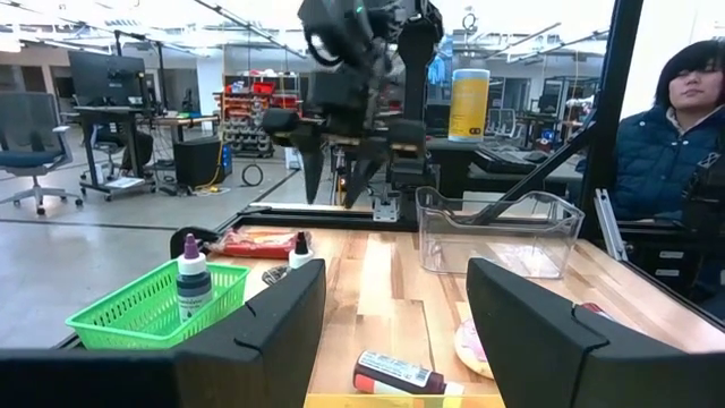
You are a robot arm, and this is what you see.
To place the small food-colouring bottle at (383,375) at the purple-capped bottle at (195,290), the robot would have to move it horizontally to the left in the image.
For the small food-colouring bottle at (383,375) to get to the purple cap at (189,245), it must be dragged across the image to the left.
With respect to the small food-colouring bottle at (383,375), the green basket at (131,321) is positioned to the left in the frame.
the on-screen vertical direction for getting the purple-capped bottle at (195,290) to the small food-colouring bottle at (383,375) is down
Gripper direction (vertical, image) to get closer to the green basket at (131,321): down.
